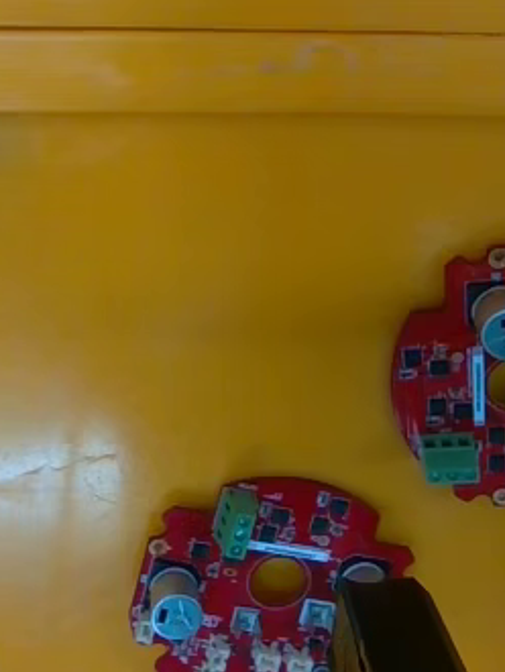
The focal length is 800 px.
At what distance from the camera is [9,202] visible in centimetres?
21.6

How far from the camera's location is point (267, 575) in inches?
11.13

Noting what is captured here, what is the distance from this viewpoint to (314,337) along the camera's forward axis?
9.74 inches

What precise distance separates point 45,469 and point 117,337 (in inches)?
2.12

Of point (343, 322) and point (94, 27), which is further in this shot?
point (343, 322)

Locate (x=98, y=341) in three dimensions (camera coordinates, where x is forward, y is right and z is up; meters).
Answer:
(0.240, -0.046, -0.001)

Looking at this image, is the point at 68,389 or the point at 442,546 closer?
the point at 68,389

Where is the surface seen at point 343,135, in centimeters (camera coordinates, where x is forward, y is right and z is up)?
(21.8, 2.5, 5.5)

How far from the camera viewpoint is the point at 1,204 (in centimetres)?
21.6

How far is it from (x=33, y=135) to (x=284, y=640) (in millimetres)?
188

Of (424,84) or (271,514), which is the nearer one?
(424,84)

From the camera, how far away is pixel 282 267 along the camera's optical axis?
23.5 centimetres

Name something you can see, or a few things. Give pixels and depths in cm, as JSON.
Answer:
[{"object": "red circuit board", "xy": [227, 599], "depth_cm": 27.9}]

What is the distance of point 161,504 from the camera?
0.27 metres

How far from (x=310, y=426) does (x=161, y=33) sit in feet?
0.50

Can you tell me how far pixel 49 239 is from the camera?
223 millimetres

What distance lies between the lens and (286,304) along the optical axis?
241 millimetres

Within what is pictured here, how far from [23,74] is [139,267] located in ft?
0.32
